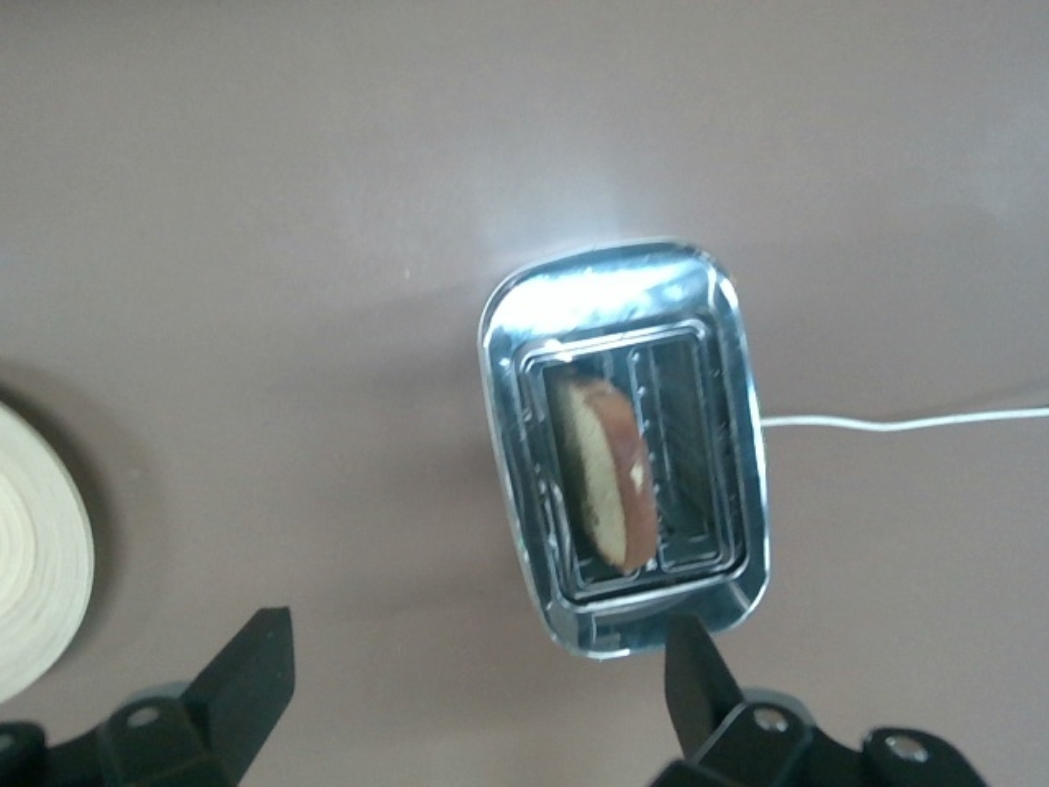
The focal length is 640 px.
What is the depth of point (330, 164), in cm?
50.7
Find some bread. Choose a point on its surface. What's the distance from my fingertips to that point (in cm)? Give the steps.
Where the fingertips would meet: at (487, 627), depth ~ 16.4 cm
Bread: at (610, 468), depth ~ 33.0 cm
Ahead = object depth - fingertip depth = 33.0 - 16.4 = 16.6 cm
Right of the fingertips ~ 5.3 cm
Down from the fingertips ~ -2.2 cm
Total distance = sqrt(ahead**2 + right**2 + down**2) = sqrt(16.6**2 + 5.3**2 + (-2.2)**2) = 17.6 cm
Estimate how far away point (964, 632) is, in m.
0.610
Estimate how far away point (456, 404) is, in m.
0.547
